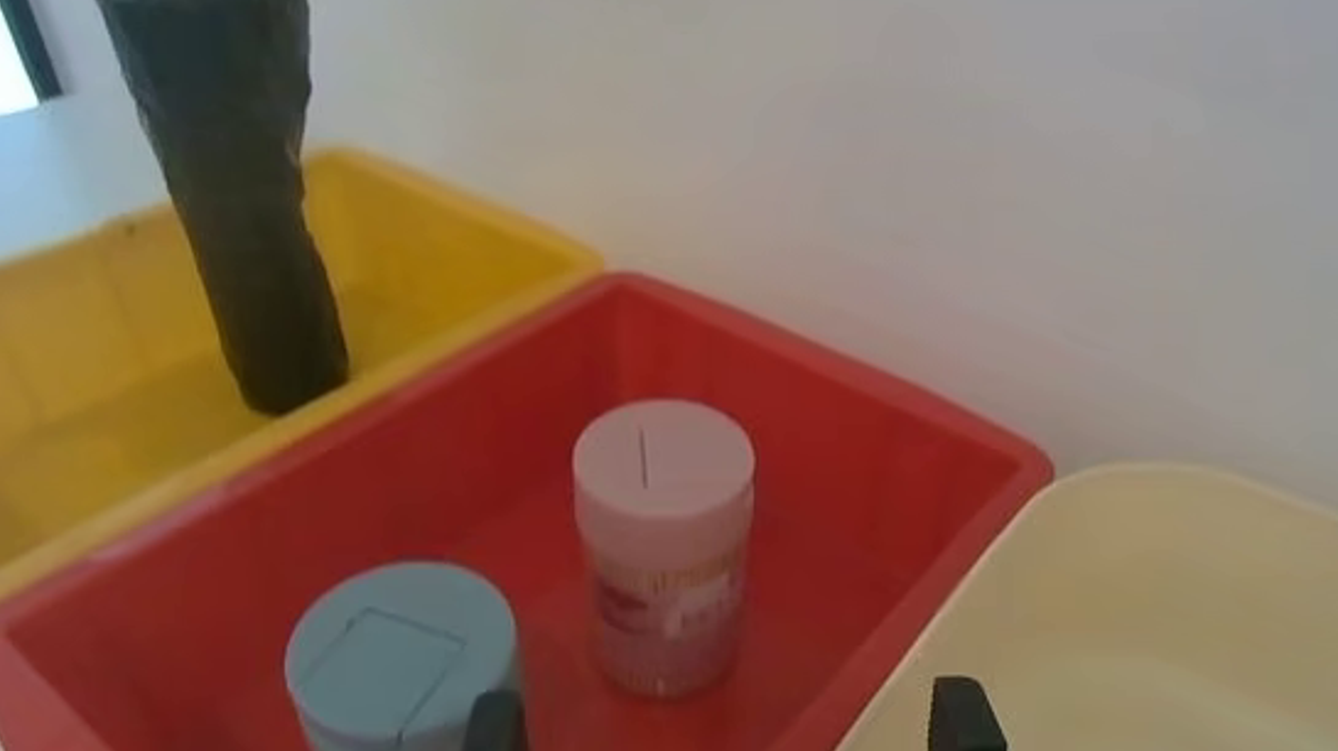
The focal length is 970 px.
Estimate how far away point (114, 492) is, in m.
0.368
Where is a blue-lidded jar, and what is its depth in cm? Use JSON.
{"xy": [401, 656], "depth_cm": 21.0}
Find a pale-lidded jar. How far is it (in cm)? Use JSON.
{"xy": [664, 533], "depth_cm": 25.3}
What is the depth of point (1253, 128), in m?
0.287
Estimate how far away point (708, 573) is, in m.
0.266
